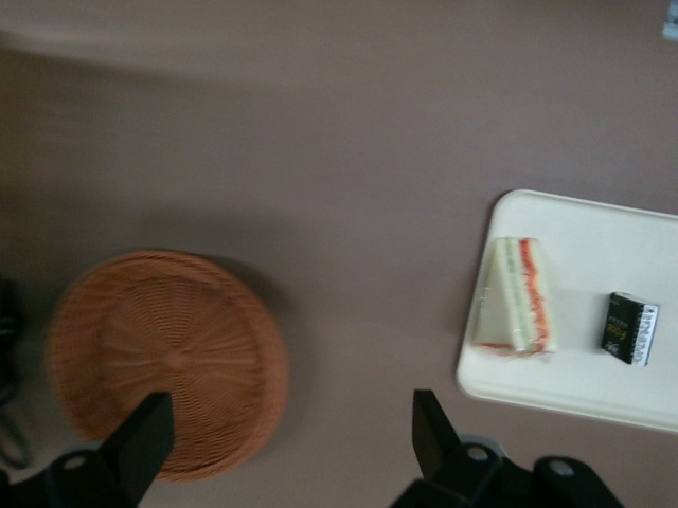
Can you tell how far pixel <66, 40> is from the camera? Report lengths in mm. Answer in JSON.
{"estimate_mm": 498}
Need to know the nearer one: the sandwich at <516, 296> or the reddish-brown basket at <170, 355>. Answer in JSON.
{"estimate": "sandwich"}
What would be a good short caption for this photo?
Robot gripper above a basket and a tray
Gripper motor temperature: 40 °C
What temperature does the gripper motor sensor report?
40 °C
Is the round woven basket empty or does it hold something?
Empty
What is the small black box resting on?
The small black box is resting on the white tray.
